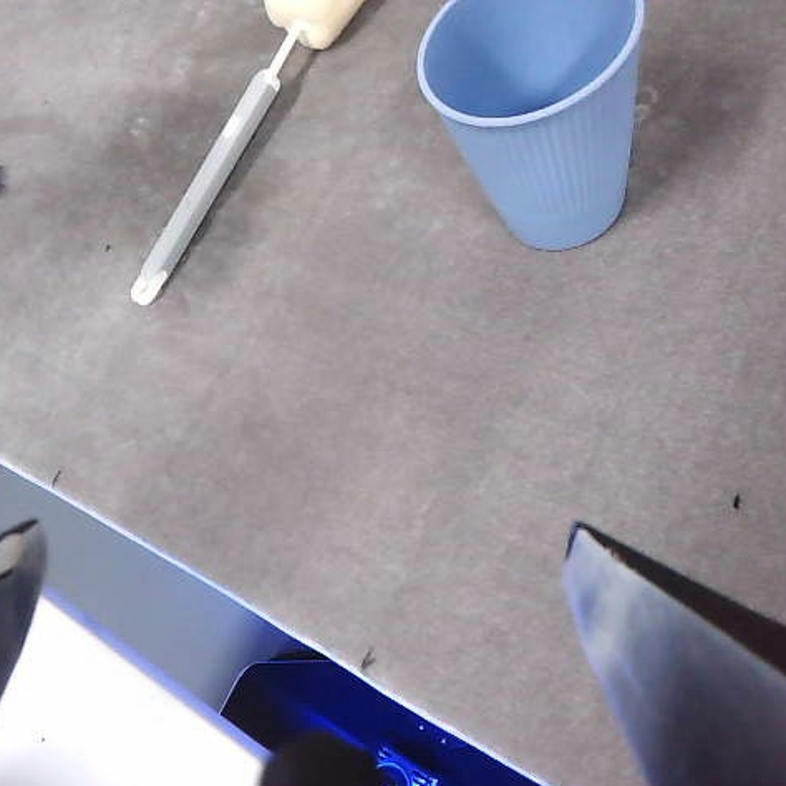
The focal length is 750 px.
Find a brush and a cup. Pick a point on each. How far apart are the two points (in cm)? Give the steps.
Brush: pixel (204, 181), depth ≈ 45.1 cm
Cup: pixel (536, 125), depth ≈ 27.5 cm
Difference across the image ≈ 14.9 cm
Depth difference = 45.1 - 27.5 = 17.6 cm
Straight-line distance = √(difference across the image² + depth difference²) = √(14.9² + 17.6²) = 23.1 cm
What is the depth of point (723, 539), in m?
0.28
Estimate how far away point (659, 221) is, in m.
0.34
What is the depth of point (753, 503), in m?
0.28
